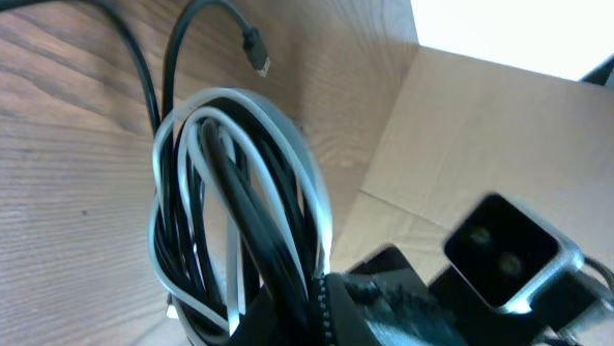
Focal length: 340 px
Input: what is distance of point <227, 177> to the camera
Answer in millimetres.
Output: 84 millimeters.
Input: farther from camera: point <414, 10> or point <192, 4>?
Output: Point <414, 10>.
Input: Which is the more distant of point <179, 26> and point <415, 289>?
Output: Point <179, 26>.
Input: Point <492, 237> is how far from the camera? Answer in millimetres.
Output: 153 millimeters.
